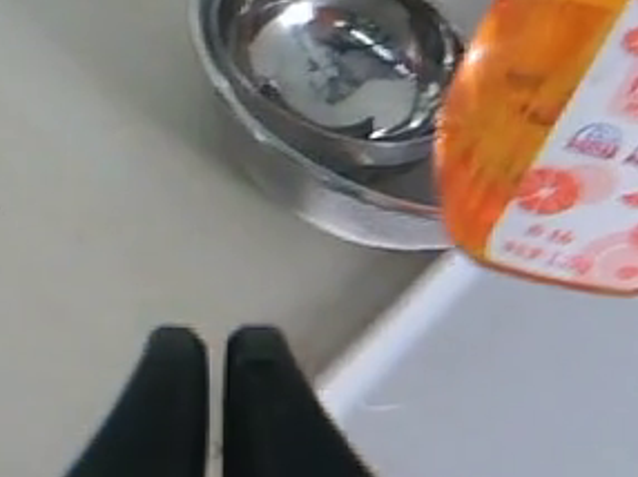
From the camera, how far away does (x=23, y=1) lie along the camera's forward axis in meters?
0.586

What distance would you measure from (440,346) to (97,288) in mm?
159

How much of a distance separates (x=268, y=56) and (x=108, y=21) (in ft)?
0.339

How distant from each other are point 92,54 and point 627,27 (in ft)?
1.119

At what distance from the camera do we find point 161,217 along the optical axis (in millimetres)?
521

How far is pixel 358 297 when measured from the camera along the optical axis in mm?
526

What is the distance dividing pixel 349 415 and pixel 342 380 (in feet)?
0.049

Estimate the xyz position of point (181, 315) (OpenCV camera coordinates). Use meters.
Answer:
(-0.061, 0.034, 0.490)

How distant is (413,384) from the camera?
50.3 cm

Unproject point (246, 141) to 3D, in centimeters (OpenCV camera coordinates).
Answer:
(-3.3, -4.5, 50.5)

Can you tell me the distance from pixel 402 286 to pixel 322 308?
0.148 ft

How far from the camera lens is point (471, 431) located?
1.631ft

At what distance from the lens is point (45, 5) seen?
0.590m

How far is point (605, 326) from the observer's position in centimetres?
55.8

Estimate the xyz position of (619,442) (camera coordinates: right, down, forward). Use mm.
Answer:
(132, 89, 517)

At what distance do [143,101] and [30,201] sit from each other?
9.2 centimetres

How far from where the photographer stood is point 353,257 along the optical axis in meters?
0.540

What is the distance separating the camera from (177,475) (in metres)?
0.087
